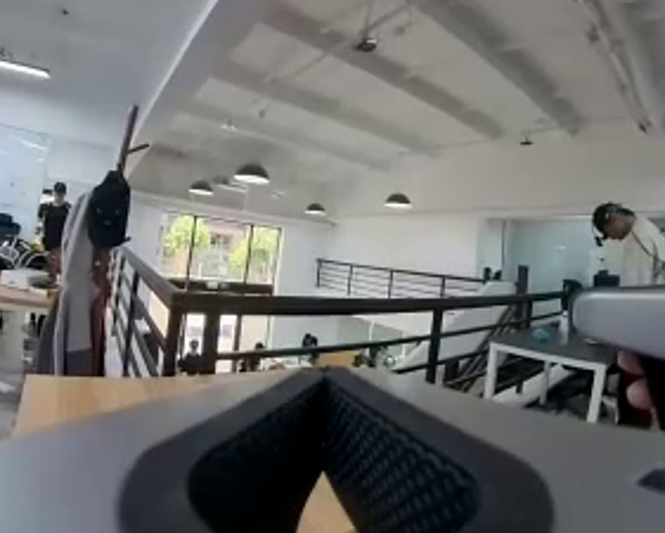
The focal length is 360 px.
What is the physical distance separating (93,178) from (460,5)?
531.3 centimetres

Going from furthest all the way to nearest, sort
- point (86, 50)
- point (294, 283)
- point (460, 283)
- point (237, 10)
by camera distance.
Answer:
point (294, 283) → point (460, 283) → point (86, 50) → point (237, 10)

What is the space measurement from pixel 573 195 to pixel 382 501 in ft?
20.811

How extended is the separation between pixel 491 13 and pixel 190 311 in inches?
137.04

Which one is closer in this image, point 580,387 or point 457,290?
point 580,387

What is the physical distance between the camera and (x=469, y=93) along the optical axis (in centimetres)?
454.0

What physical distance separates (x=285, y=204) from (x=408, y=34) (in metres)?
4.427

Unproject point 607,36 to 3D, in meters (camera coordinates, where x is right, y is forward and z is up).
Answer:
(2.414, 2.222, 1.845)

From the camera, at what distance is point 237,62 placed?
4.100 meters

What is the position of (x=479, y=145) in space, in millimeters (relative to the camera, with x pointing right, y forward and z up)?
(2760, 6097, 2167)

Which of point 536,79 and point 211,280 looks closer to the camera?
point 536,79

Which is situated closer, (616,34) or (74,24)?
(616,34)

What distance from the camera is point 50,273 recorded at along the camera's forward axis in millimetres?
1880

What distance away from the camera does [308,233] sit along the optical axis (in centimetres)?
751.7

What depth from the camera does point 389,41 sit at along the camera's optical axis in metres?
3.526

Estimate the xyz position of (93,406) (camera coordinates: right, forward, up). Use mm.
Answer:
(-603, 809, -383)

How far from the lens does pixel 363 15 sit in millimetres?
3071

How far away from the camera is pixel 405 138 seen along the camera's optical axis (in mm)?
6130

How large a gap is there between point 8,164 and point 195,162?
11.480ft

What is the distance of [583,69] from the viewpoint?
325.3 cm

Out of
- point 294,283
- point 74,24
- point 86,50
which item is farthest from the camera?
point 294,283

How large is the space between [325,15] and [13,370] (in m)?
4.245

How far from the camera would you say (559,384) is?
10.748ft
